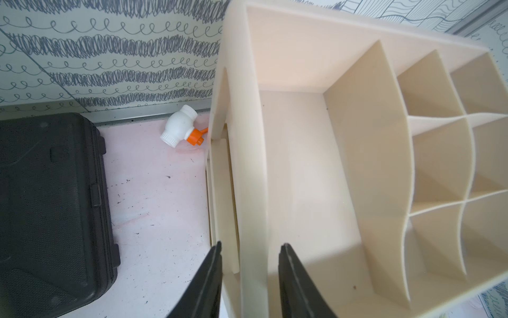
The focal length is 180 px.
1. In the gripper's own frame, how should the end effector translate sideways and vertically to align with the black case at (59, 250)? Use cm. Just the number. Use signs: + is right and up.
-22.0, -9.6
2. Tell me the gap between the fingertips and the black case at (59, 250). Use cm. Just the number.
25.1
